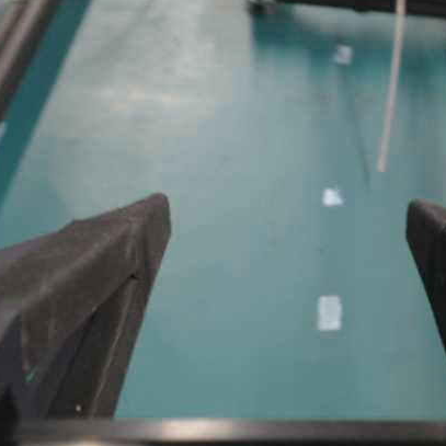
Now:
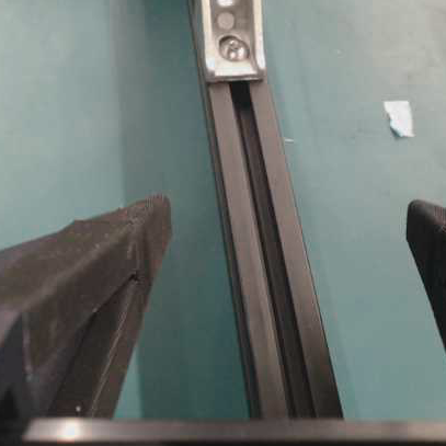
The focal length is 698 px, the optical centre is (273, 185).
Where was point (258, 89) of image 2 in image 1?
out of view
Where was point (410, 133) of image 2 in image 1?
out of view
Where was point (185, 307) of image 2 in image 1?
out of view
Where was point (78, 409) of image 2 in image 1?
on the gripper
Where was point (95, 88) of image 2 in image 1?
out of view
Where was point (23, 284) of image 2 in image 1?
on the gripper
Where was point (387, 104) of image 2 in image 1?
out of view
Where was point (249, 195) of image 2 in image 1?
out of view
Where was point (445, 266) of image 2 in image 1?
on the gripper
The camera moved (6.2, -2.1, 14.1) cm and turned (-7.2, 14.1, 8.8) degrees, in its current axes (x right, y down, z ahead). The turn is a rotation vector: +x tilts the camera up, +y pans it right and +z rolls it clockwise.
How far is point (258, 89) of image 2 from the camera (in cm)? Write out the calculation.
Match in image 1: out of view, so can't triangulate
Depth ≈ 21.9 cm
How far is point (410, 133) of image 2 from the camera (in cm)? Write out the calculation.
Match in image 1: out of view, so can't triangulate
Depth ≈ 26.6 cm
